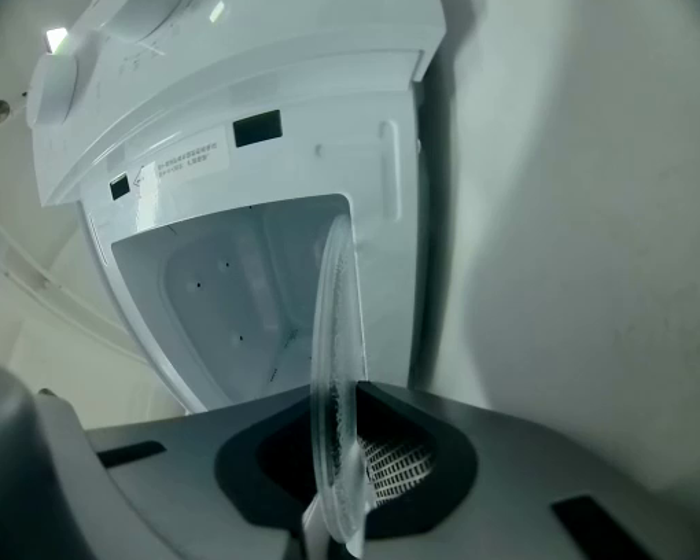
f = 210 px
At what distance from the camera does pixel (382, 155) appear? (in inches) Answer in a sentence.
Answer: Its depth is about 3.0 in.
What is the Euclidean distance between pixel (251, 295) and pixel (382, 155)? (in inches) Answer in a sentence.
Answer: I'd say 13.0 in.
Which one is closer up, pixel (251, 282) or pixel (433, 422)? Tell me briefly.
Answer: Pixel (433, 422).
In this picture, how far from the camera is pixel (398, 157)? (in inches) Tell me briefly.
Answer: Depth: 3.0 in.
